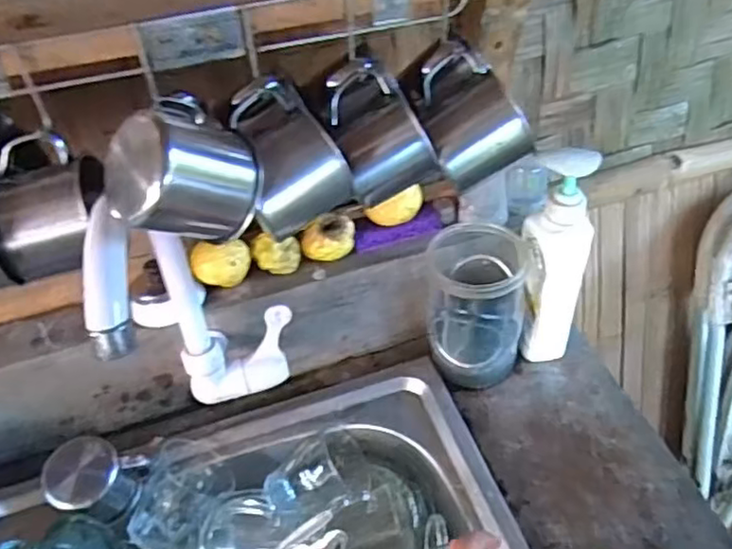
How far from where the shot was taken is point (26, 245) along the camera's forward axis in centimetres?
38.5

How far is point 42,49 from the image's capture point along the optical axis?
1.217 ft

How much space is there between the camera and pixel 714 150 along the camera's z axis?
81.2cm

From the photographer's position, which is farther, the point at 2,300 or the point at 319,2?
the point at 2,300

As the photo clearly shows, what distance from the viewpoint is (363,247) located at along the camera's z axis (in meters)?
0.671

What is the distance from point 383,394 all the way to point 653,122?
462mm

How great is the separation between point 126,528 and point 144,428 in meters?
0.115

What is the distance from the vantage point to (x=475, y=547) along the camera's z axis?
0.398 m

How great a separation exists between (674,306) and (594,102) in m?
0.329

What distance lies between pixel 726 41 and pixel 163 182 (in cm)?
71.2

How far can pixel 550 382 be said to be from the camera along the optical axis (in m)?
0.682

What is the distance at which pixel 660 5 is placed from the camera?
2.268 ft

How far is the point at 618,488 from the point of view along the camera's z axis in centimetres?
58.4

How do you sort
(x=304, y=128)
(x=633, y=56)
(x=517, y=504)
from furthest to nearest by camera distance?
(x=633, y=56)
(x=517, y=504)
(x=304, y=128)

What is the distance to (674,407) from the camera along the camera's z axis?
3.116ft

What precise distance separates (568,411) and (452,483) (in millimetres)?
148

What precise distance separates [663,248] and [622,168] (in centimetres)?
14.2

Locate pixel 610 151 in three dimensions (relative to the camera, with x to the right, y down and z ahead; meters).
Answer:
(0.296, -0.148, 0.772)

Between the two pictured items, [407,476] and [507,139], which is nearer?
[507,139]

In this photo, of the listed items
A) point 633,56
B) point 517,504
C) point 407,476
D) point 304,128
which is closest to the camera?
point 304,128

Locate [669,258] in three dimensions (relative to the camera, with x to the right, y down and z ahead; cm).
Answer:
(40.4, -2.1, 85.0)

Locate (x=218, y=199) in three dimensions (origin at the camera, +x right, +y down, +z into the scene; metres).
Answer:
(-0.083, -0.042, 0.364)

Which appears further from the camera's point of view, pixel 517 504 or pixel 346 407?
pixel 346 407
